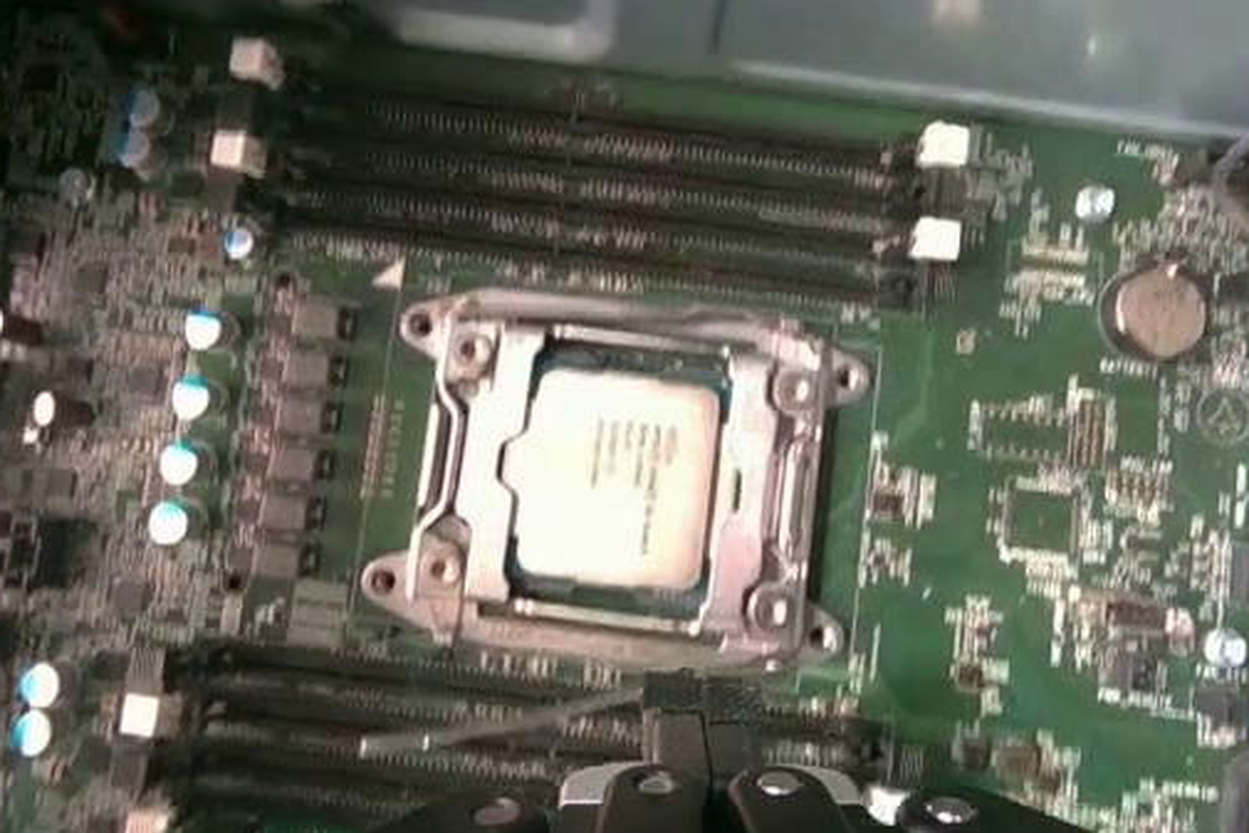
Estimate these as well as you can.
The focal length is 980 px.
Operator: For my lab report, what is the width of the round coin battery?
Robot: 2.3cm
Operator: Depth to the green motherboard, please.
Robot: 21.5cm
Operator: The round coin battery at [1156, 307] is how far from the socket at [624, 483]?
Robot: 12.4cm
